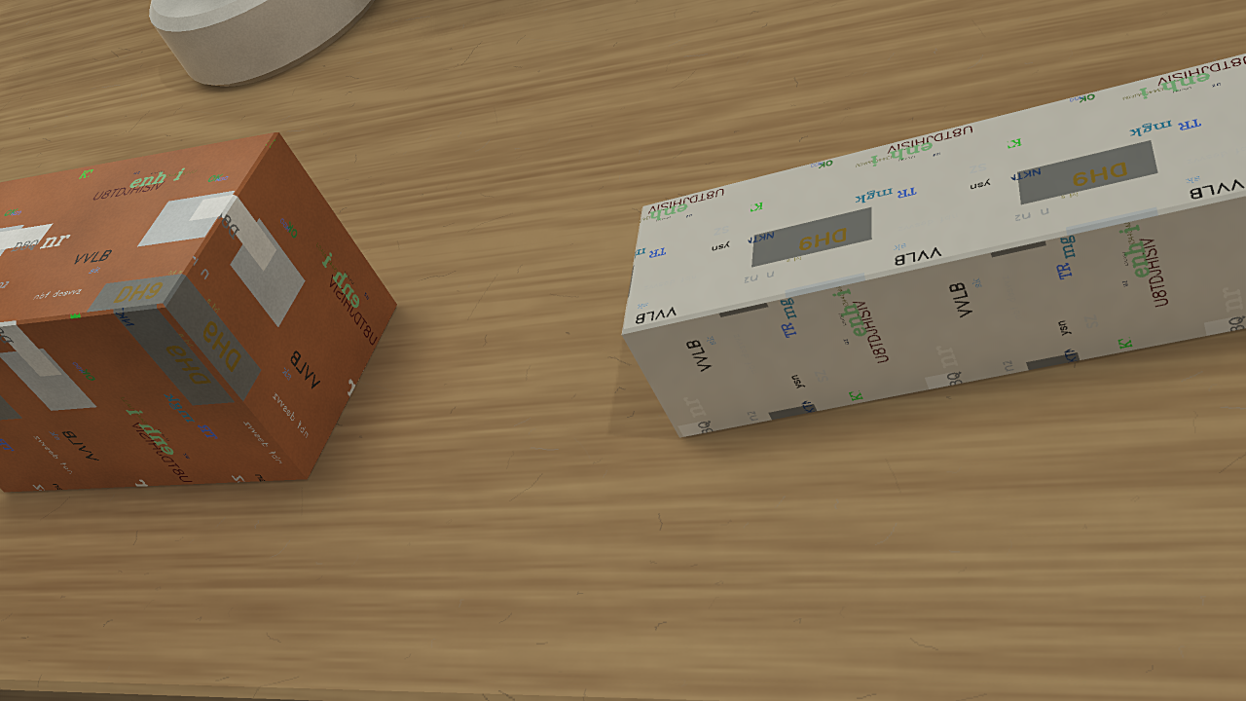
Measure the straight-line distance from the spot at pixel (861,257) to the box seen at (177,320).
171 mm.
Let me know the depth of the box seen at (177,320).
376 mm.
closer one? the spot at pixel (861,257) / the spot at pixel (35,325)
The spot at pixel (861,257).
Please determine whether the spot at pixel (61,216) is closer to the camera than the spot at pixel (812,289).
Nope.
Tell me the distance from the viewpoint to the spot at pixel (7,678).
408 mm.
